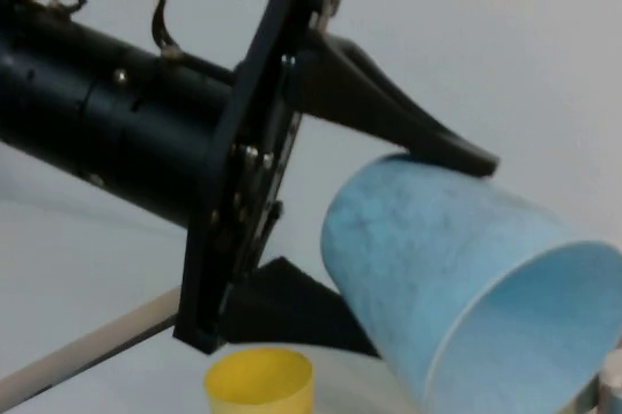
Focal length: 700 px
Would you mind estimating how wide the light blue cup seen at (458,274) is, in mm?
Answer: About 68 mm
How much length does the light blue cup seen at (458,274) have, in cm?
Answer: About 10.4 cm
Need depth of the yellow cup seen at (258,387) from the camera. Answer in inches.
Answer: About 20.8 in
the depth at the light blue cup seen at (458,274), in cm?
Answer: About 19.6 cm
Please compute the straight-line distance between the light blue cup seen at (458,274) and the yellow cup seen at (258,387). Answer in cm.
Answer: About 34.7 cm
